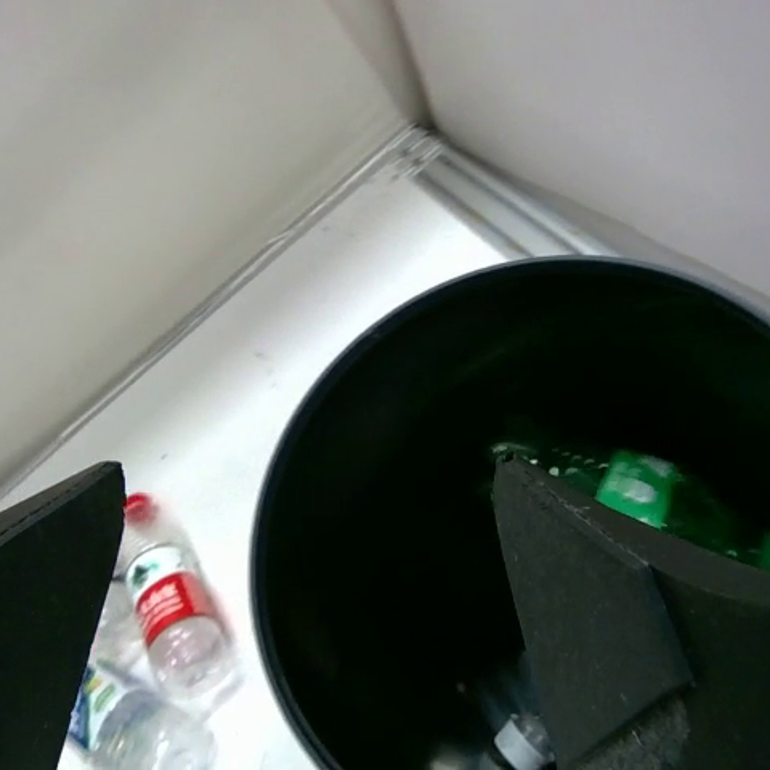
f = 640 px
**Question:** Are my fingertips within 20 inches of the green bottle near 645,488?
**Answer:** Yep.

